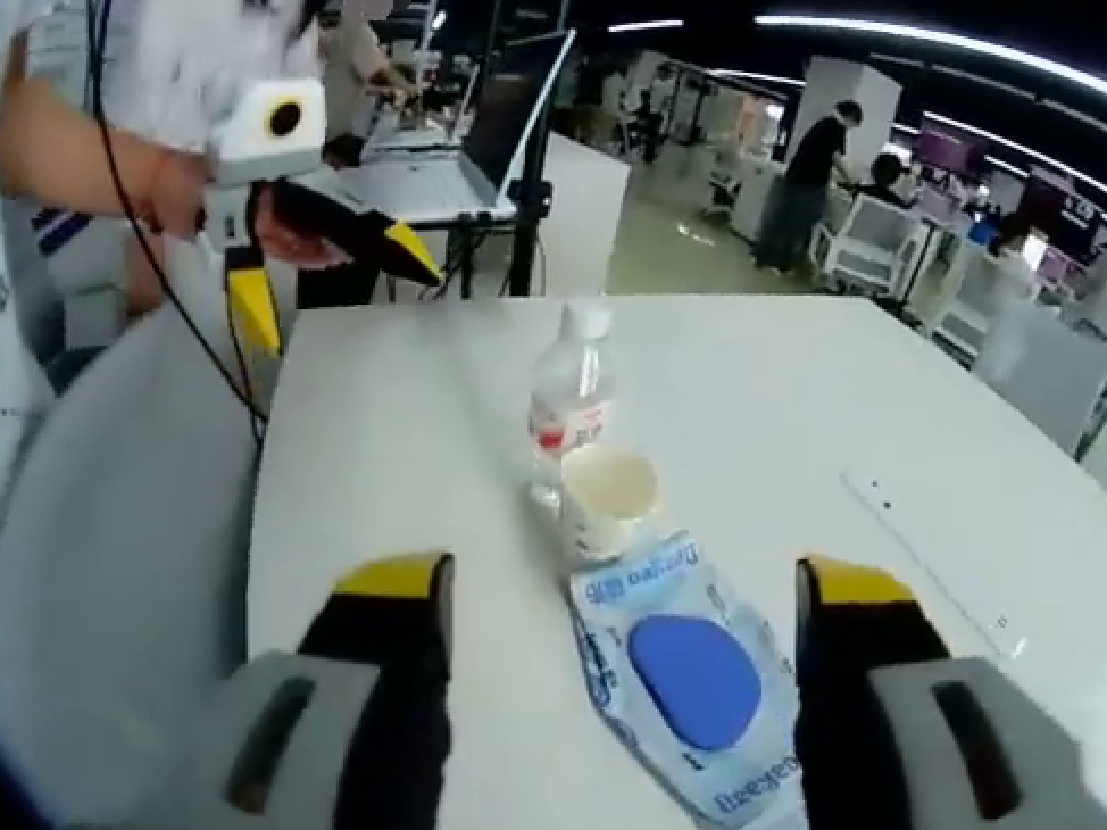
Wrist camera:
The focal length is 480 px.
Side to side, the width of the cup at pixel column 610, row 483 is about 62 millimetres.
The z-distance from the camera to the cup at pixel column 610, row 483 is 311 millimetres.
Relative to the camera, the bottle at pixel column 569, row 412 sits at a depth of 328 millimetres.
